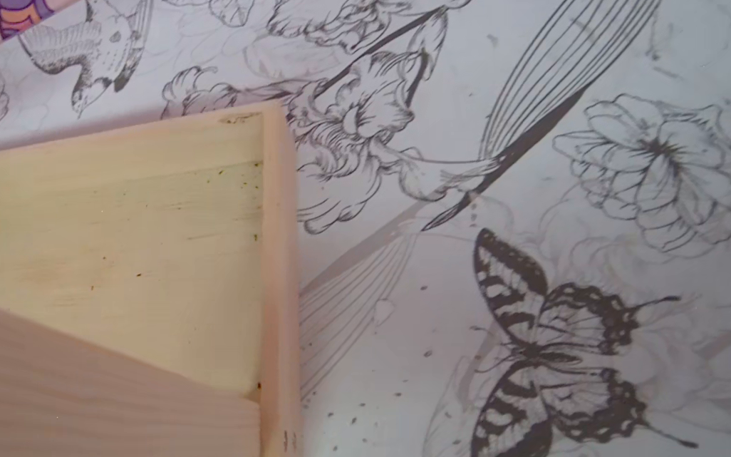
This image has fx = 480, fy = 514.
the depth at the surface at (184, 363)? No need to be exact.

0.20 metres from the camera.

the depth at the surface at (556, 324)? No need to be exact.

0.21 metres from the camera.

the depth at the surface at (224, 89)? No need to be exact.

0.26 metres from the camera.

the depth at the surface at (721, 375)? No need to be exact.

0.20 metres from the camera.

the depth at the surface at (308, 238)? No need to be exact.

0.23 metres from the camera.

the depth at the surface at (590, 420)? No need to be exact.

0.19 metres from the camera.

